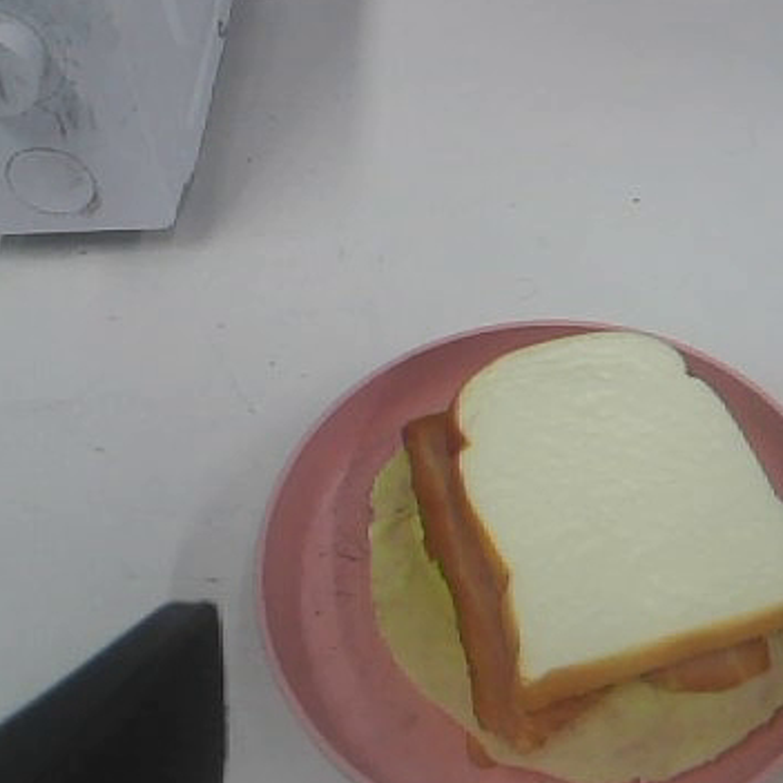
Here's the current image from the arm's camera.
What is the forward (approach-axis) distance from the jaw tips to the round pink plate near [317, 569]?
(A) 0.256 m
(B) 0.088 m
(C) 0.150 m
(A) 0.256 m
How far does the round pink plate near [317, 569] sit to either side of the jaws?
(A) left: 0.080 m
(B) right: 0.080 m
(A) left: 0.080 m
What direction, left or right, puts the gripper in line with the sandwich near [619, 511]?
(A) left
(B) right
(B) right
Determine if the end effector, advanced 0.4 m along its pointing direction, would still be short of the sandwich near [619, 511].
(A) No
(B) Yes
(A) No
